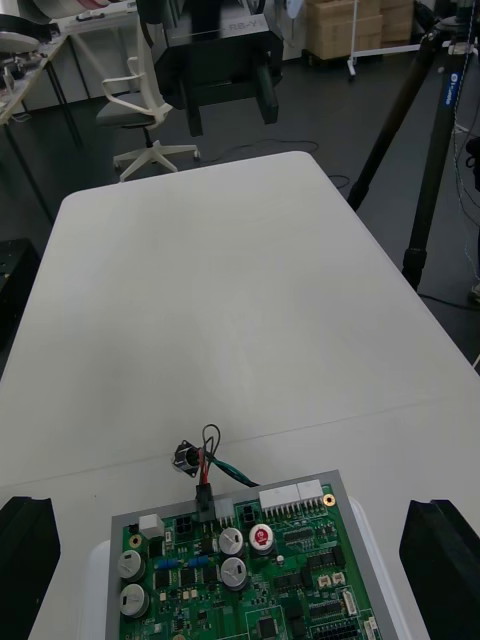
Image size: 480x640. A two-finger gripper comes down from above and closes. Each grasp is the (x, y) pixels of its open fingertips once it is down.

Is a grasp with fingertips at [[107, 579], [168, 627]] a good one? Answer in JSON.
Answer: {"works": false, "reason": "blocked"}

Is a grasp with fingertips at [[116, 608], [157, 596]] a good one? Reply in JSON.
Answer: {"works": true}

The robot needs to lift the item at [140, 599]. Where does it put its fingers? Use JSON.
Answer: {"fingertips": [[105, 600], [169, 605]]}

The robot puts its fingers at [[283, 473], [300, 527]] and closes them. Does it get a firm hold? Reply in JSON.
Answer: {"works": true}

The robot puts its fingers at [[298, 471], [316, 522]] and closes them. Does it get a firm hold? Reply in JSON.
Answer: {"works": true}

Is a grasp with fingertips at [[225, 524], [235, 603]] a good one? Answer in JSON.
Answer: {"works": true}

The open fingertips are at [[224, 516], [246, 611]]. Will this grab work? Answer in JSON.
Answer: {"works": true}

